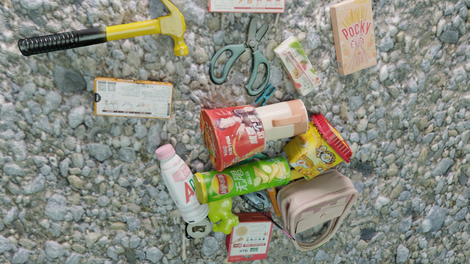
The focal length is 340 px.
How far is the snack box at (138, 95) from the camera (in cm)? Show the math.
Edge pixels: (94, 95), (171, 100)
Physical size ≈ 16.0 cm
Apparent size = √((171 − 94)² + (100 − 95)²) = 77 px
Depth = focal length × physical size / apparent size = 340 × 16.0 / 77 = 70.6 cm
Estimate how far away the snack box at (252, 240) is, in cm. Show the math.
Edge pixels: (248, 212), (248, 260)
Physical size ≈ 12.9 cm
Apparent size = 260 − 212 = 48 px
Depth = focal length × physical size / apparent size = 340 × 12.9 / 48 = 91.4 cm
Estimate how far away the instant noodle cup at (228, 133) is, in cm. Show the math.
Edge pixels: (221, 108), (221, 171)
Physical size ≈ 13.5 cm
Apparent size = 171 − 108 = 63 px
Depth = focal length × physical size / apparent size = 340 × 13.5 / 63 = 72.9 cm
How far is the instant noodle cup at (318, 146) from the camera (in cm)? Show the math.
Edge pixels: (311, 121), (349, 162)
Physical size ≈ 13.5 cm
Apparent size = √((349 − 311)² + (162 − 121)²) = 56 px
Depth = focal length × physical size / apparent size = 340 × 13.5 / 56 = 82.0 cm
